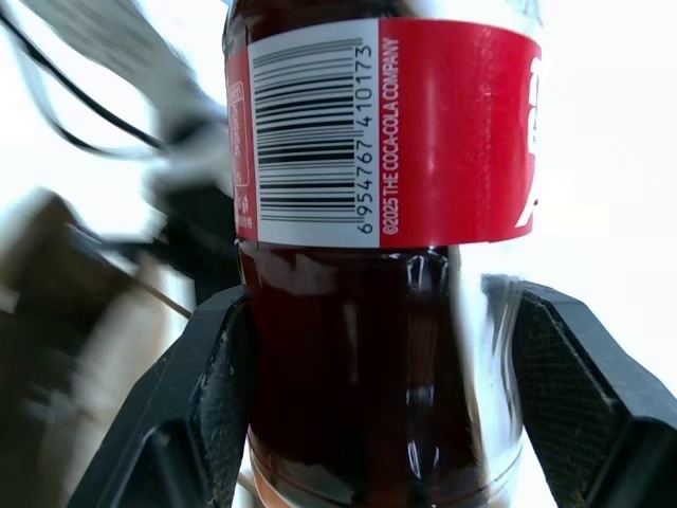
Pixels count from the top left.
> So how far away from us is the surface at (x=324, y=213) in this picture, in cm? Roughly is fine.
6 centimeters.
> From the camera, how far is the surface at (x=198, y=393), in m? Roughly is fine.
0.06 meters.
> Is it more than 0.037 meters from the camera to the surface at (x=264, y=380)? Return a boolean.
True
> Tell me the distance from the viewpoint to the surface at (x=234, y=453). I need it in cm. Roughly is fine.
7 centimeters.
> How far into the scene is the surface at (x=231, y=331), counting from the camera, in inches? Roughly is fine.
3 inches.
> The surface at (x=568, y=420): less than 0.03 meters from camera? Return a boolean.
False
